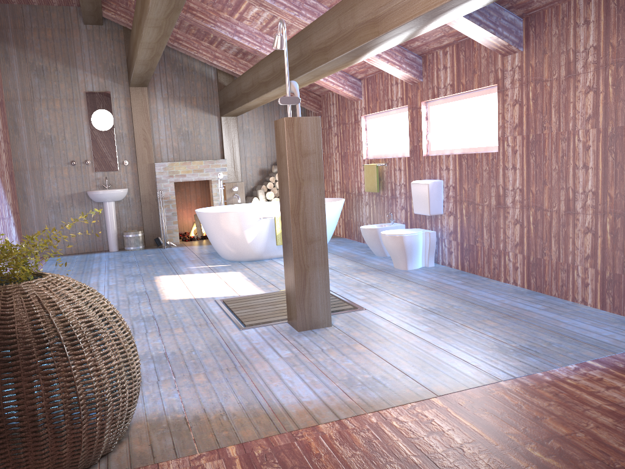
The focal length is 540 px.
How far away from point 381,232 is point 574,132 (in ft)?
7.28

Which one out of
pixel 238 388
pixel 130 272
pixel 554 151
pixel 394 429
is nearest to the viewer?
pixel 394 429

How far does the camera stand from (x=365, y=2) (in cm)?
378

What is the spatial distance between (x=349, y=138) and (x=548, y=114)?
3.83m

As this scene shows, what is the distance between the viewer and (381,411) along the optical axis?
2539 millimetres

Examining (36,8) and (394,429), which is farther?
(36,8)

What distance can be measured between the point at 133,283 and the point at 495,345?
3916 millimetres

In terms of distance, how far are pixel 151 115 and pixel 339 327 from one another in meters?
5.91

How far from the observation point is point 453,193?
5.46 metres

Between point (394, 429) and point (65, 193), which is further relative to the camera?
point (65, 193)

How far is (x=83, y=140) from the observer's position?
321 inches

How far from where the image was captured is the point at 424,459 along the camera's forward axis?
2113 mm

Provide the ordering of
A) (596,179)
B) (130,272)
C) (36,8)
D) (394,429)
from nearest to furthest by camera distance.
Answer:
(394,429) → (596,179) → (130,272) → (36,8)

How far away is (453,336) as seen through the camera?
3.52 metres

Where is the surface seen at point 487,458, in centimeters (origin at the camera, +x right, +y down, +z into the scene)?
(68, 87, 210)

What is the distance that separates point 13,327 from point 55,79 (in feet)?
23.0

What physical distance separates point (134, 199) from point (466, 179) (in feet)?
17.7

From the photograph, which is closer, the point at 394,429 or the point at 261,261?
the point at 394,429

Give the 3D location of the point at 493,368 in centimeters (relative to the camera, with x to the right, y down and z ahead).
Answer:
(99, 73, 296)

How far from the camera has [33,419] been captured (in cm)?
194

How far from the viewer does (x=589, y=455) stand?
6.80 feet

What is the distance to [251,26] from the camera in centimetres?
664

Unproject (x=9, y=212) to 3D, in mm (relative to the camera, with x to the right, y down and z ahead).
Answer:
(-4066, -291, 7262)
